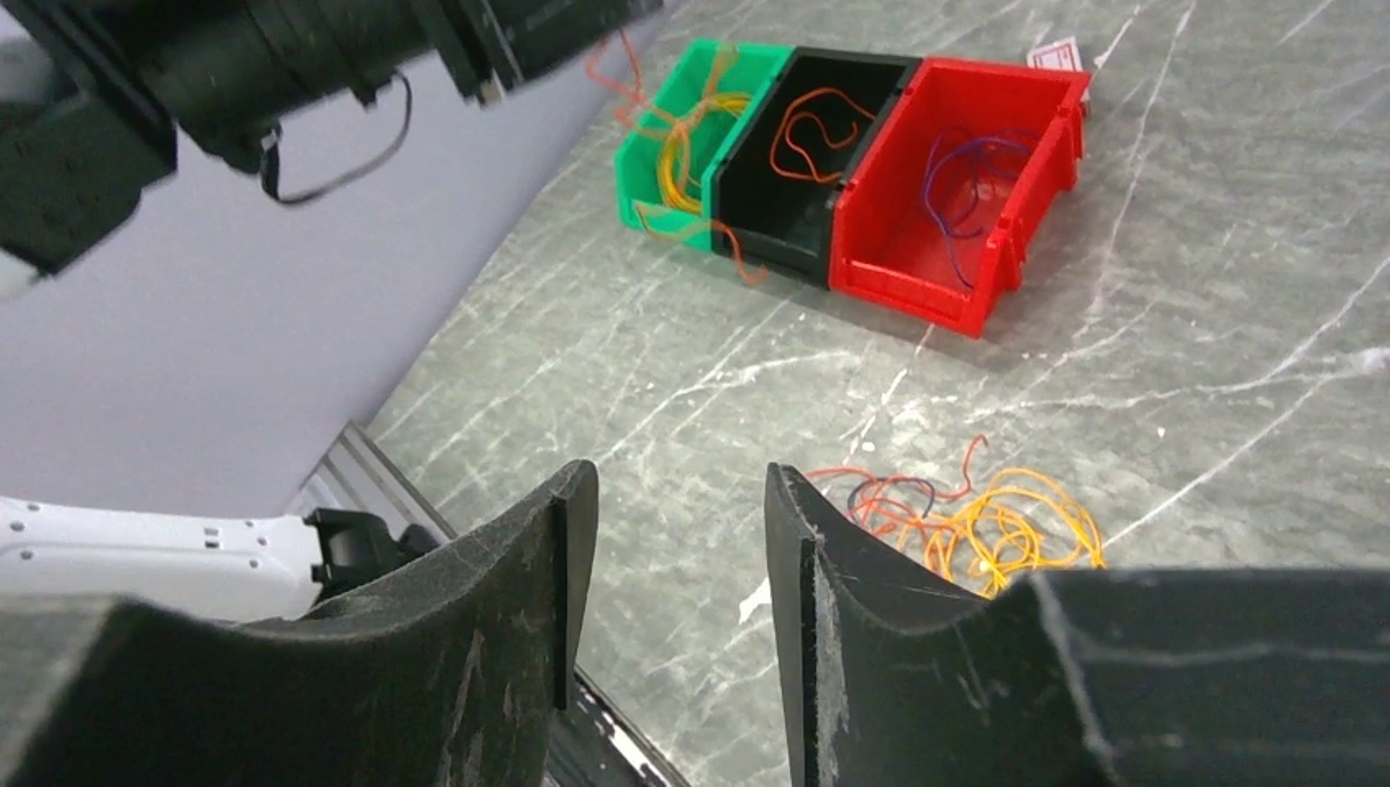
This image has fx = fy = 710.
Which image half, right or left, should the arm drop a lid in so it is on the other side from the red plastic bin located at (982, 99)?
A: left
B: right
=> A
If only the right half of the picture were kept, would the red plastic bin located at (982, 99) be cropped out?
A: yes
B: no
=> B
